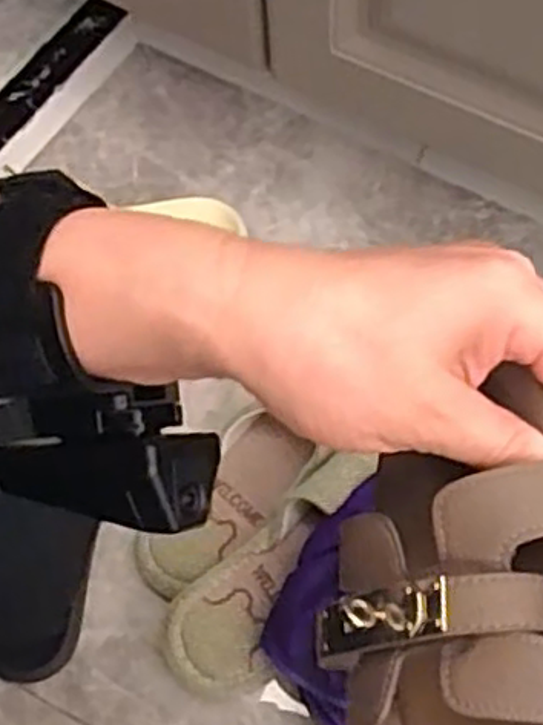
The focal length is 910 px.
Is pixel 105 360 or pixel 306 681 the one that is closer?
pixel 105 360

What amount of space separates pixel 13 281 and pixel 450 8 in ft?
2.09

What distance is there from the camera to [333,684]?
1.989ft

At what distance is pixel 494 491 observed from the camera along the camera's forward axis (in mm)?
244

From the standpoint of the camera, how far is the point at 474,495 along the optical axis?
0.805 ft

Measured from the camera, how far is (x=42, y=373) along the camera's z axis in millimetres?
259

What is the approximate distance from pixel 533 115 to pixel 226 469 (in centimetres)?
35.3

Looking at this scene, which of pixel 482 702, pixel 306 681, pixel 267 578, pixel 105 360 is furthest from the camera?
pixel 267 578

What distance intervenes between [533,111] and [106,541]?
46.4 cm

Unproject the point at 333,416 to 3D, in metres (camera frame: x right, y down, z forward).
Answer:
(0.017, 0.015, 0.237)

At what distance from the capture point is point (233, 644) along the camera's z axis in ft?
2.15

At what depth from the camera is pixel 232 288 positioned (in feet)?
0.77

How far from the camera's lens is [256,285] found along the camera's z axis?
0.769ft

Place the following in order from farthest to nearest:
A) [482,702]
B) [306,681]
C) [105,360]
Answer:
[306,681]
[105,360]
[482,702]

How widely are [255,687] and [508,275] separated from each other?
0.51m

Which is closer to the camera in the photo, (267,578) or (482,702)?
(482,702)

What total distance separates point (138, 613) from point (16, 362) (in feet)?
1.63

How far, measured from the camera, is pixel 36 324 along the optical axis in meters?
0.25

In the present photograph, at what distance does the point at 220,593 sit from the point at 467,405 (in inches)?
18.47

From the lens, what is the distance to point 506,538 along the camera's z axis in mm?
240

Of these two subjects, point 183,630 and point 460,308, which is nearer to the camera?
point 460,308

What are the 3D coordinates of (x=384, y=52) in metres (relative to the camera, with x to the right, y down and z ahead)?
(0.083, -0.219, 0.674)

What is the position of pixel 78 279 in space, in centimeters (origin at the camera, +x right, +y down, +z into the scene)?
(-4.9, -2.0, 24.6)
